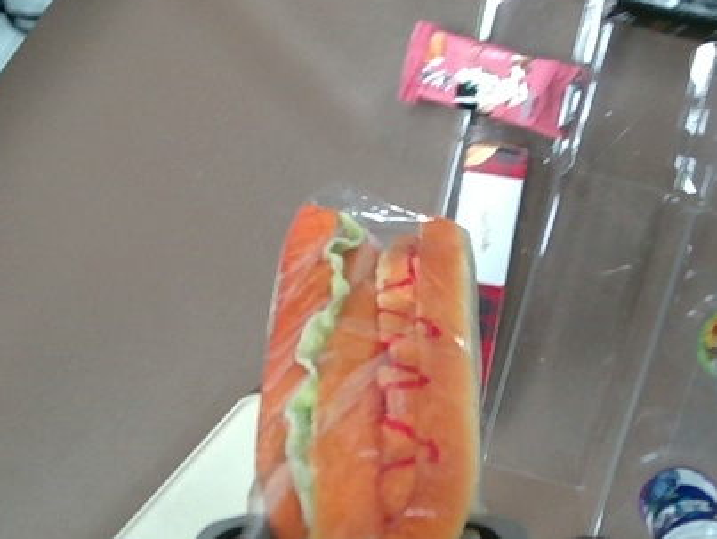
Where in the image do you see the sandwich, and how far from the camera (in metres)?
[372,395], 0.120 metres

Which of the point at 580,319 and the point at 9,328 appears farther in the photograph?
the point at 9,328

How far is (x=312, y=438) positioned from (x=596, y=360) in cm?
49.2

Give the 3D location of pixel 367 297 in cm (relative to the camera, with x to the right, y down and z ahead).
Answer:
(0.2, 0.5, 13.3)

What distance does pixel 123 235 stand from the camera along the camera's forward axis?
656 mm

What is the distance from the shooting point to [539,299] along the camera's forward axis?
56.3cm

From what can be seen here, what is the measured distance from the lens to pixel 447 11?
538mm

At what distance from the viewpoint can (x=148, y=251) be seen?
2.145 ft

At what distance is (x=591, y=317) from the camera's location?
0.56 m

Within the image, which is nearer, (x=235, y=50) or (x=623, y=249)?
(x=623, y=249)

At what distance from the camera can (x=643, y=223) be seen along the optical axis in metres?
0.53

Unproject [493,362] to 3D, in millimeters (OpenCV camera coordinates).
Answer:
(116, 79, 583)

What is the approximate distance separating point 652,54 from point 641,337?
0.741ft

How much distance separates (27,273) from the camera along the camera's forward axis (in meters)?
0.69

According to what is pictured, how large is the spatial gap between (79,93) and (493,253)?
41.4 cm

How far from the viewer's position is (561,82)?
0.47 m

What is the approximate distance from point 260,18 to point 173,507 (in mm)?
477

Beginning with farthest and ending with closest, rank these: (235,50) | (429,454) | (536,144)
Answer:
(235,50) > (536,144) > (429,454)
